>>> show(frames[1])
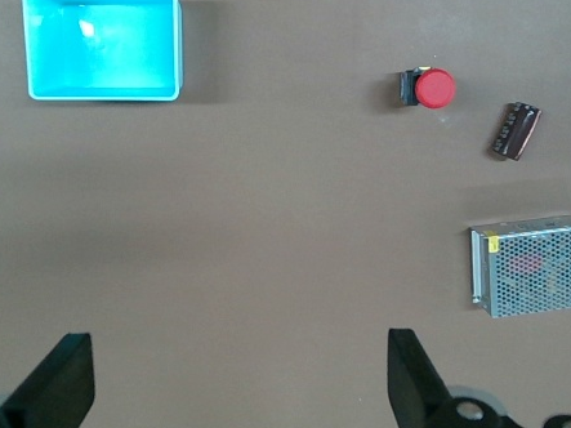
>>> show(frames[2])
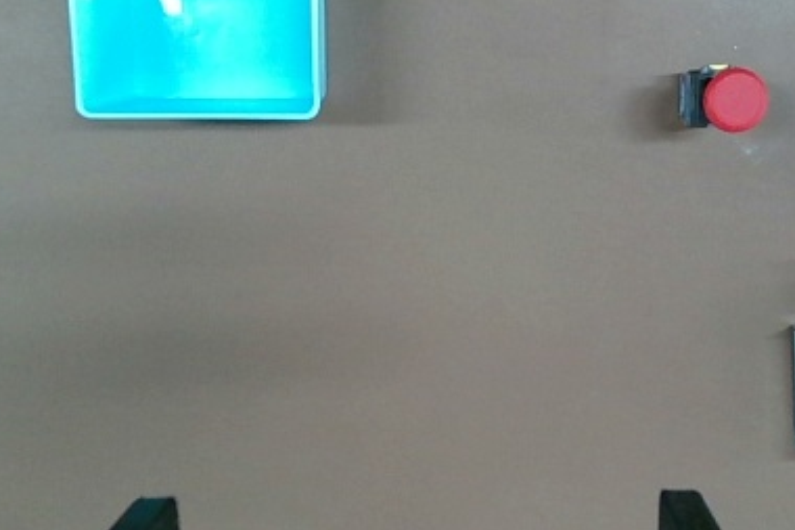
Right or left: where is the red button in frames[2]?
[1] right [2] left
1
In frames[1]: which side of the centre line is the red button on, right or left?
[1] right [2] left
1
